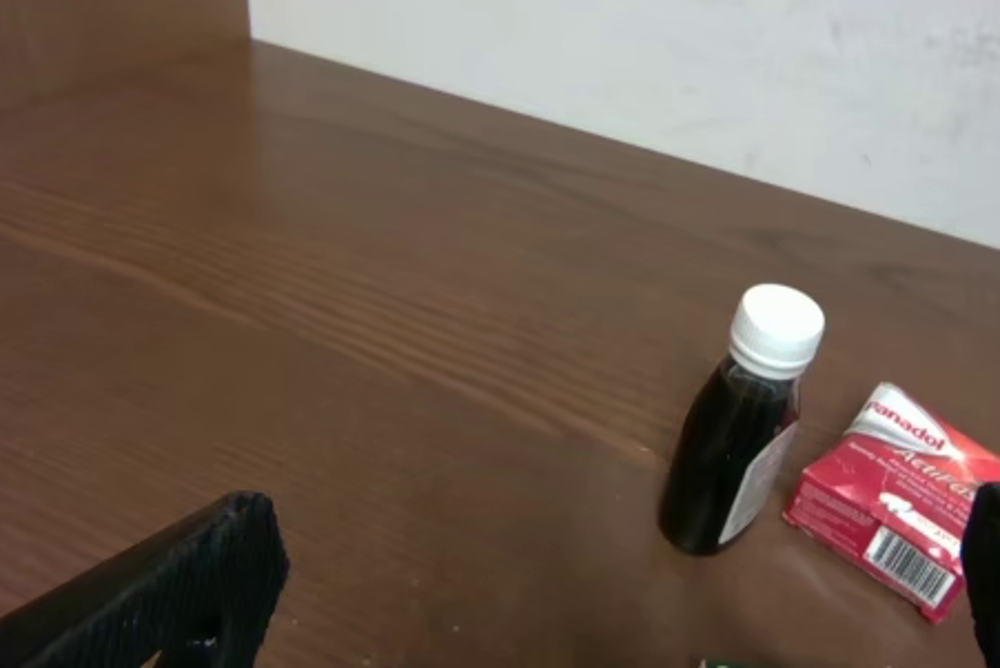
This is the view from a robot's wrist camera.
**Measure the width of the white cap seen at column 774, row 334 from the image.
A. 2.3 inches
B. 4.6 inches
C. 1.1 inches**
C

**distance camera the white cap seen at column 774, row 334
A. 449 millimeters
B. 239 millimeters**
B

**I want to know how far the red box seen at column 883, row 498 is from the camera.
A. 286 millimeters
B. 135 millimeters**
A

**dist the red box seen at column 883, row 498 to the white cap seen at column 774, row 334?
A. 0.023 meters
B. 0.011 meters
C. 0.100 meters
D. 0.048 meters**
C

